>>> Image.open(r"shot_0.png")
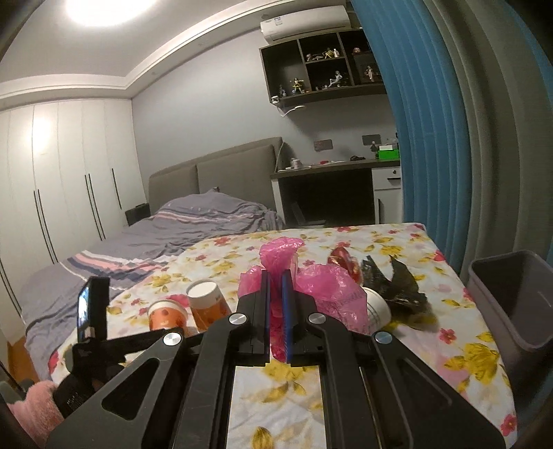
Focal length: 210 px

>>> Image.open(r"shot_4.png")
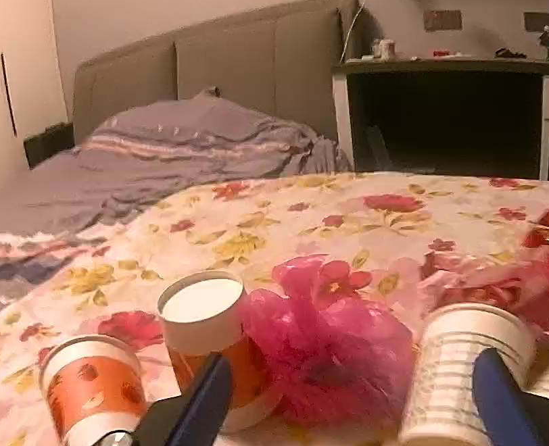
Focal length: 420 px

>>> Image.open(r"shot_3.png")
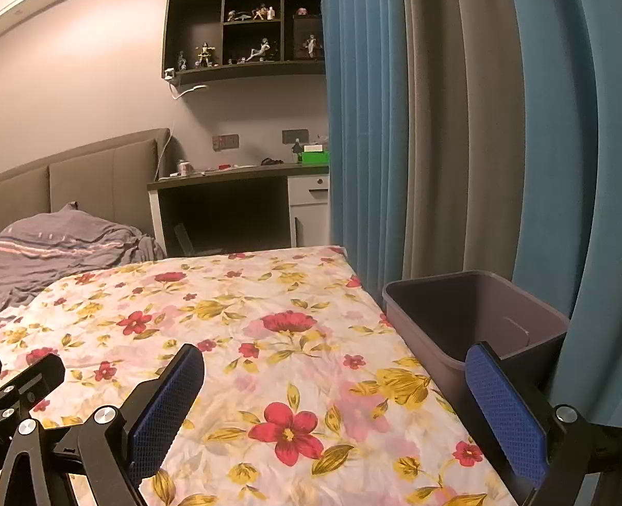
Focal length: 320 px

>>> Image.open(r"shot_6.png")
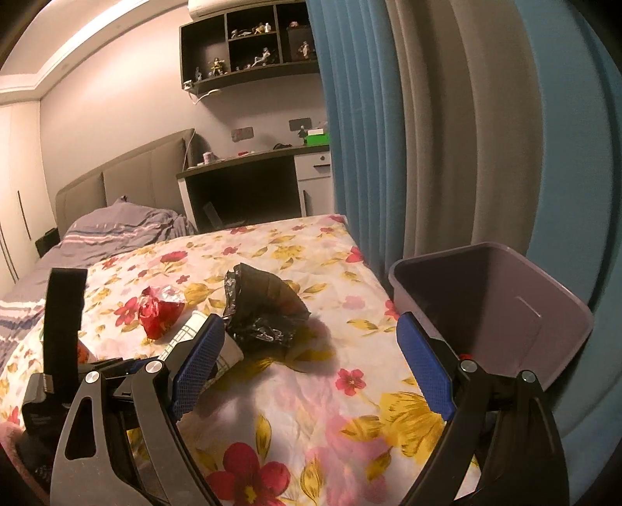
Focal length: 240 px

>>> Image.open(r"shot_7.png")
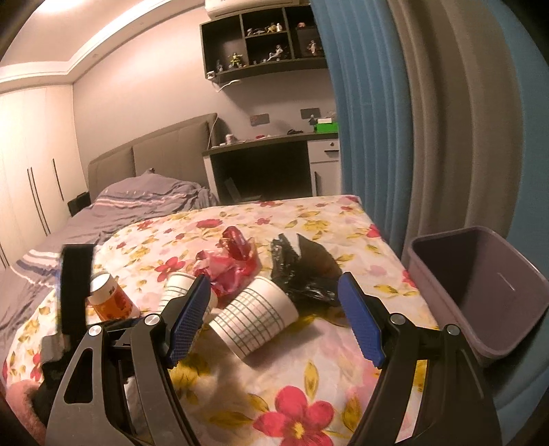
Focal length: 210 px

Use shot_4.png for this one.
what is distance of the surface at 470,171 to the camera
Approximately 1.53 metres.
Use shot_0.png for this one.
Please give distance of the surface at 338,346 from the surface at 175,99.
My estimate is 2.97 metres.
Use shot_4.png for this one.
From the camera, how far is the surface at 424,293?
0.29 metres.
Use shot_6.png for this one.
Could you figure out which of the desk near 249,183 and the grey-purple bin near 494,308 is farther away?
It would be the desk.
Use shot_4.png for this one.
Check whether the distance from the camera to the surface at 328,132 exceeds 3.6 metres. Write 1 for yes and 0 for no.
0
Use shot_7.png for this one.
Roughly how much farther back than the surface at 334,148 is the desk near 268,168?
I'd say 0.39 metres.
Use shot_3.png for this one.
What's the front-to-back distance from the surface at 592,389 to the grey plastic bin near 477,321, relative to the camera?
Something like 0.29 metres.
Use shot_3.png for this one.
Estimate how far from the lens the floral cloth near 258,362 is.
That's 0.39 metres.
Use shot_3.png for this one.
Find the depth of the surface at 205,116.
Approximately 1.90 metres.
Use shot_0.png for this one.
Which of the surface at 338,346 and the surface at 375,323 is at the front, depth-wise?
It's the surface at 338,346.
